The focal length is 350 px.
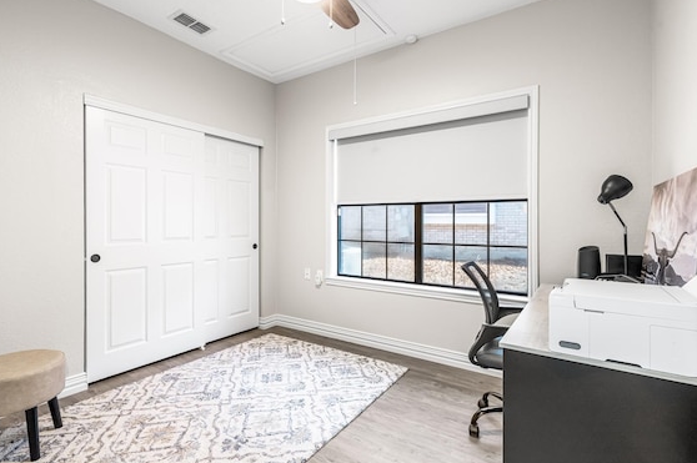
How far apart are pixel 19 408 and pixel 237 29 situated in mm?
3022

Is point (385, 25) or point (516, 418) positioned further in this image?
point (385, 25)

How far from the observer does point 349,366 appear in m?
2.94

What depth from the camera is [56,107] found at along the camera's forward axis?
2.42 m

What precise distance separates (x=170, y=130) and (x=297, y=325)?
7.87 feet

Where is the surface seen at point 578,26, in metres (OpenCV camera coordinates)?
(1.64, -1.46, 2.55)

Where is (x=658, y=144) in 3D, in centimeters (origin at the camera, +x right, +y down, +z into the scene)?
(191, -54, 220)

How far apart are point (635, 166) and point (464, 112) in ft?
4.07

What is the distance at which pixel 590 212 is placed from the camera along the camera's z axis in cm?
249

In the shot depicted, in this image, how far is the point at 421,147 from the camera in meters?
3.22

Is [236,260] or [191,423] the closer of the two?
[191,423]

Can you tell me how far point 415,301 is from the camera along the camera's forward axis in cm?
321

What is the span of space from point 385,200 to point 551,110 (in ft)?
4.97

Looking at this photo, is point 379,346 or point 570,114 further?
point 379,346

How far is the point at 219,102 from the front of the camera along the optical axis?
11.6 ft

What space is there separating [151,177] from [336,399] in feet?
7.76

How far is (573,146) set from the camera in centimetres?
255

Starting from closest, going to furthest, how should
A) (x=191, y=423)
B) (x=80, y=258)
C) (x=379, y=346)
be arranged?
(x=191, y=423) < (x=80, y=258) < (x=379, y=346)

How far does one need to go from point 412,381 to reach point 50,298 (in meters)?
2.69

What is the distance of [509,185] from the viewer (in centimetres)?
283

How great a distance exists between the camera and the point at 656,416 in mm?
1102

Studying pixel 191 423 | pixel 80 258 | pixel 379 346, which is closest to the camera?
pixel 191 423

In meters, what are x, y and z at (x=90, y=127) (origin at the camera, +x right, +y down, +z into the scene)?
(-1.94, -0.78, 2.59)
